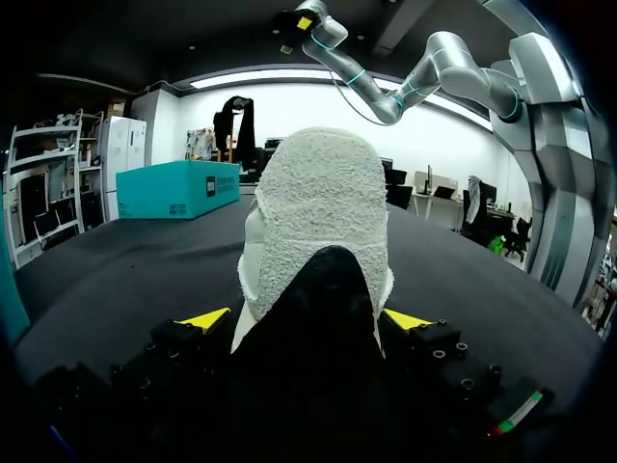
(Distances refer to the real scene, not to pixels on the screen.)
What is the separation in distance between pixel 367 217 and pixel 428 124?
393.0cm

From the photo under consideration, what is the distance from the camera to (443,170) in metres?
2.977

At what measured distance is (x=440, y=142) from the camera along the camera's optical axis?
282.3cm

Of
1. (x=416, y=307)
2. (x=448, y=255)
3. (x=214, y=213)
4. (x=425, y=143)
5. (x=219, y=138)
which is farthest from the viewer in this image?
(x=425, y=143)

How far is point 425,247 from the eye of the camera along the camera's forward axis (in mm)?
311

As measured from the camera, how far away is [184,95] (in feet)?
8.739

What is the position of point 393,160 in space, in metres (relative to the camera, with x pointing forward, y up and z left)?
(2.984, 1.252, -1.433)

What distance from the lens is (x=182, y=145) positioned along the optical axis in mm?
2945

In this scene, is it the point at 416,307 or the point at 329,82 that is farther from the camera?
the point at 329,82

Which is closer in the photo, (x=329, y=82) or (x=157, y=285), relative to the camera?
(x=157, y=285)

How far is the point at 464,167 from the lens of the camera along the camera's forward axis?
2920 mm

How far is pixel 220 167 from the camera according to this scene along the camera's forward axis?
1.811 feet

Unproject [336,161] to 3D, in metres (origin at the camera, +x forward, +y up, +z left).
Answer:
(0.088, 0.034, -0.014)

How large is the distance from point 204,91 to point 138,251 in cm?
396.9

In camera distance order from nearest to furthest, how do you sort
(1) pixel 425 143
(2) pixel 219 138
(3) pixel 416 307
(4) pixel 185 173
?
(3) pixel 416 307, (4) pixel 185 173, (2) pixel 219 138, (1) pixel 425 143

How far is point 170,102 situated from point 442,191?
498.0cm

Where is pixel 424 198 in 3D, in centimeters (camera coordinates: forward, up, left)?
(275.6, 59.5, -183.0)

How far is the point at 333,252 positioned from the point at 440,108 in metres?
4.243

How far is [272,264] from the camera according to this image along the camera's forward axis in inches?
3.39

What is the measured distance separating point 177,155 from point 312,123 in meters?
2.493

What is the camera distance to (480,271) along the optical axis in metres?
0.214

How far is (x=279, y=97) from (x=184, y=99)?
1.905m
